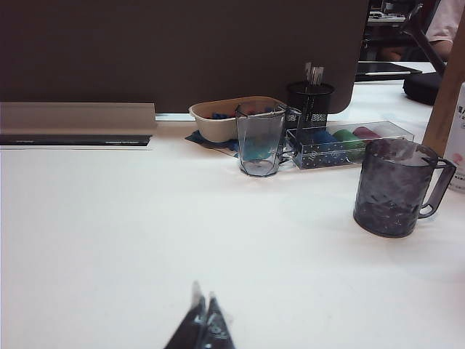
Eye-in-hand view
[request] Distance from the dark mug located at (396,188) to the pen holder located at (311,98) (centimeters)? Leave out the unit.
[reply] 29.6
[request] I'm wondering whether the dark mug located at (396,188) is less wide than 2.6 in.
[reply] No.
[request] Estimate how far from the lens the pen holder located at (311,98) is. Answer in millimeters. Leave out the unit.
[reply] 617
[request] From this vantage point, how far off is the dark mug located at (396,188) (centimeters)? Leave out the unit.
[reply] 36.8
